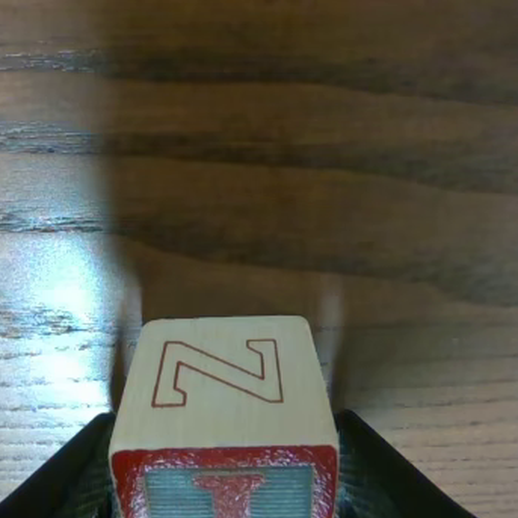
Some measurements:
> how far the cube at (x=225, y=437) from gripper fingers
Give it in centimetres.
3.0
